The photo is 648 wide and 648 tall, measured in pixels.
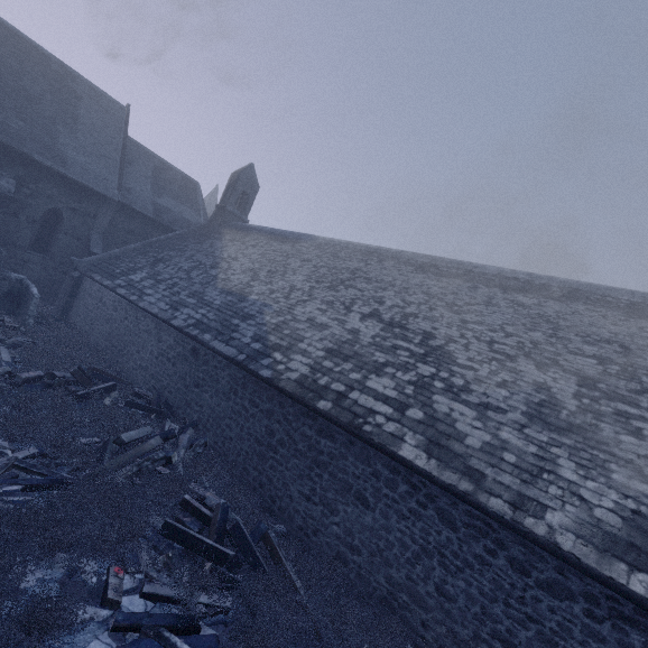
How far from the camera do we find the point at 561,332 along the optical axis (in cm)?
957

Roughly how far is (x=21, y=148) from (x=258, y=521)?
20763 mm

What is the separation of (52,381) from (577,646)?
13011 millimetres

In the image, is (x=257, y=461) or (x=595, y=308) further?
(x=595, y=308)

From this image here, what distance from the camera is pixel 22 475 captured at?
6433 millimetres

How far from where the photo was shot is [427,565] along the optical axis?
6.01m

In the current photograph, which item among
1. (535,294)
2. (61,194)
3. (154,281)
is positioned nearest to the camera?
(535,294)

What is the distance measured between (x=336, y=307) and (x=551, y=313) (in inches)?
251

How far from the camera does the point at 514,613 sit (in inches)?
204

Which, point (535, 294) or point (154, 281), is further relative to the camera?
point (154, 281)

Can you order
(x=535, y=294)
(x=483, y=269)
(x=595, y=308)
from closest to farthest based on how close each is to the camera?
(x=595, y=308) < (x=535, y=294) < (x=483, y=269)

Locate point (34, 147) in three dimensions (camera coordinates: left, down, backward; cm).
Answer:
(1429, -870, -1797)

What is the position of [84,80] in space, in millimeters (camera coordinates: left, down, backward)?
(14310, -14580, -21833)

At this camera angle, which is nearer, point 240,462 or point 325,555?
point 325,555

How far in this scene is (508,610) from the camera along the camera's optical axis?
524 centimetres

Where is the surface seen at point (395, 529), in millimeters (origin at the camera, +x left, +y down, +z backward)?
(-1305, 3757, -6472)

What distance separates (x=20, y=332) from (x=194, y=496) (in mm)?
11117

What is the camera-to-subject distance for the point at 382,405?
25.4 ft

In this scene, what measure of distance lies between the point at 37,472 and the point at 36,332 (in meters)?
10.5

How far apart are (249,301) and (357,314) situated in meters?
4.14

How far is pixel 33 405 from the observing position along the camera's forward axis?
8504mm

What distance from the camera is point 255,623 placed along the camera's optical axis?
5101 mm

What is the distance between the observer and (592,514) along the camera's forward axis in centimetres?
530
